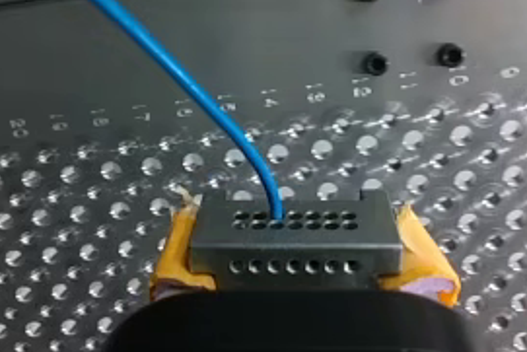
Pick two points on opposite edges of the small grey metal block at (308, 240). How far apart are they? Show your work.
Physical size ≈ 3.9 cm
Edge pixels: (191, 242), (399, 239)
Size in the image = √((399 - 191)² + (242 - 239)²) = 208 px
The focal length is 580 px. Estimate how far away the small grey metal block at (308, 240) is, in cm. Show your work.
Distance = focal length × physical size / size in the image = 580 × 3.9 / 208 = 10.9 cm
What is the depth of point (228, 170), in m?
0.27
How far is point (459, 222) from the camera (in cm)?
26.0
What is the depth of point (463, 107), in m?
0.25
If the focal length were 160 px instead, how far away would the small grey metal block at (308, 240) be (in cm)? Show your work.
Distance = focal length × physical size / size in the image = 160 × 3.9 / 208 = 3.0 cm
